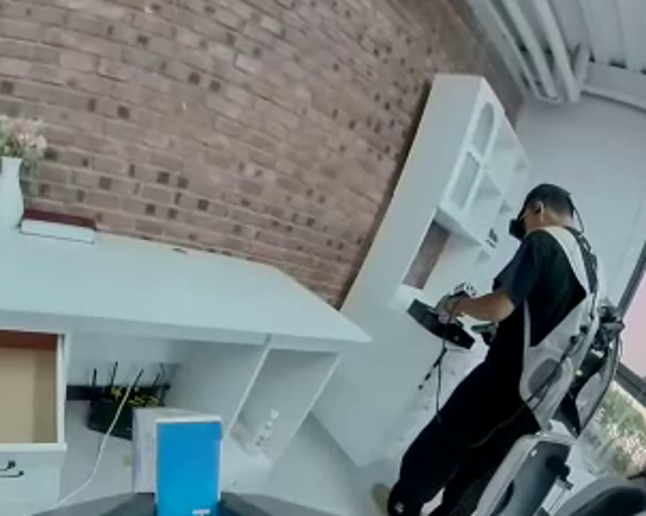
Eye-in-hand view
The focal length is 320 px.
Pixel 187,362 and pixel 60,236: which is further from the camera? Reply in plain English. Farther: pixel 187,362
Along the viewing direction, how far away is pixel 358,249, in feet? Reply in plain English. About 6.6 feet from the camera.
Pixel 200,120 to pixel 223,95, how far, in feet? Reply in plain English. That's roughly 0.4 feet.
Give the 3D distance separating pixel 358,249 and pixel 285,105. [feet] Reply in plain English. ~3.0 feet
What distance separates pixel 223,95 from the camera, in feet? Reply in plain English. Pixel 223,95 sits about 3.9 feet away.
